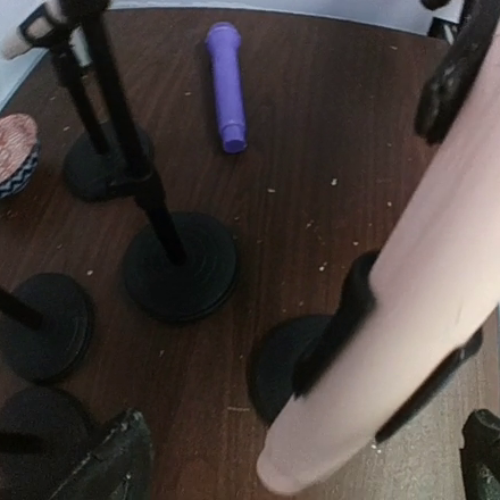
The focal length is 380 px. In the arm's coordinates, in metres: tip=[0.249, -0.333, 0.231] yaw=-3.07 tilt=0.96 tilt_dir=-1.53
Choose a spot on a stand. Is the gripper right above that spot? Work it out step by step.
Stand: at (47, 323)
Where the gripper would land: (303, 438)
Gap right in the picture ≈ -0.228 m
Gap up in the picture ≈ 0.078 m
Picture right, in the arm's axes = (cos(yaw), sin(yaw)) = (cos(-3.07), sin(-3.07)) = (-0.997, -0.072)
Picture up, in the arm's axes = (-sin(yaw), cos(yaw)) = (0.072, -0.997)
Move = gap right × picture right + gap up × picture up = -0.228 × (-0.997, -0.072) + 0.078 × (0.072, -0.997) = (0.233, -0.061) m
Target = tip + move = (0.249, -0.333) + (0.233, -0.061) = (0.482, -0.394) m
Distance to move = √(0.233² + (-0.061)²) = 0.241 m
Lined up (within 0.02 m)? 0.241 ≥ 0.02, so no
